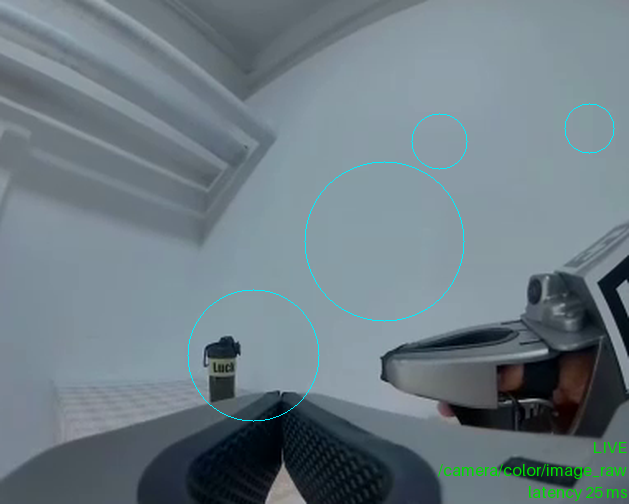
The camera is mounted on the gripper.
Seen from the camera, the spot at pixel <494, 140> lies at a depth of 63.5 cm.
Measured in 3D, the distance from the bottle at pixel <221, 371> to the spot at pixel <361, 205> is 68.9 cm.
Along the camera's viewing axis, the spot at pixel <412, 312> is 66.4 cm out.
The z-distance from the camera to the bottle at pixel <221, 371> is 64.1 cm.
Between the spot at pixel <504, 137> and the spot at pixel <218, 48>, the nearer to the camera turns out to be the spot at pixel <504, 137>.
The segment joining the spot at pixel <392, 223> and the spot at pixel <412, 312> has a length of 27.5 cm.
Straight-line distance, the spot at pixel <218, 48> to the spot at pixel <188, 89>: 128.6 cm.
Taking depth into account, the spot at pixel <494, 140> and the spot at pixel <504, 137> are 3.3 cm apart.
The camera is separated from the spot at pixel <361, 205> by 83.6 cm.
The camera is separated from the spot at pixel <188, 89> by 84.0 cm.
